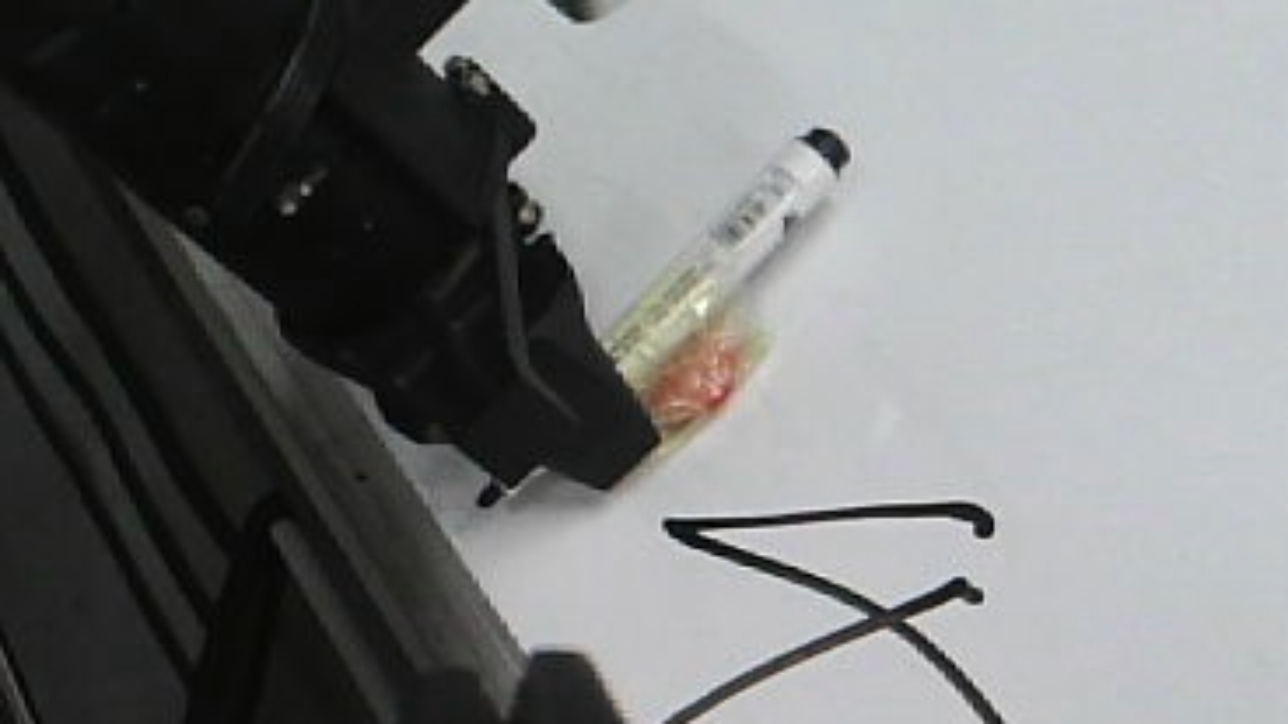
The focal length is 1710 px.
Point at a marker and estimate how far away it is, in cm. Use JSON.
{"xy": [677, 309], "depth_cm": 42.4}
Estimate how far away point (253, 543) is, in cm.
62.3
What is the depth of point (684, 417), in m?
0.430
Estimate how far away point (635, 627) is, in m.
0.417
